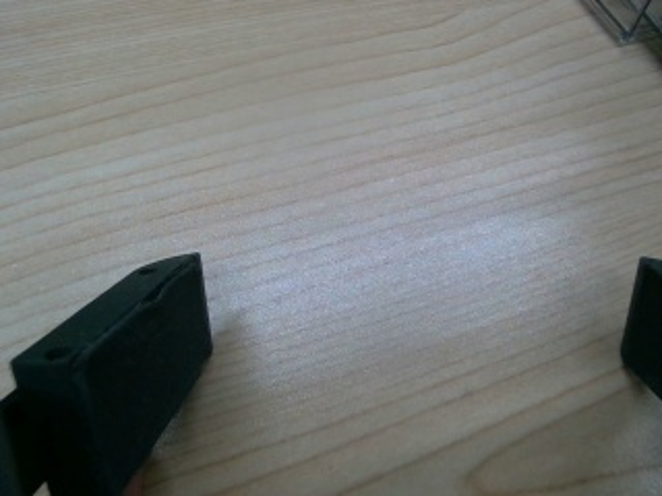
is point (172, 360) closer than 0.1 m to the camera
Yes.
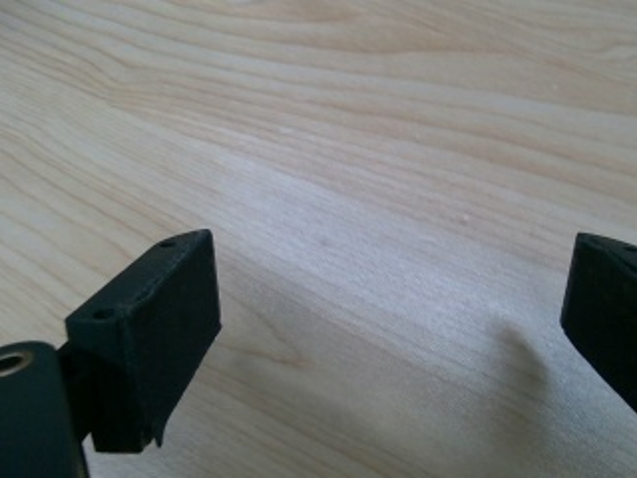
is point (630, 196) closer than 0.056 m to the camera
No.
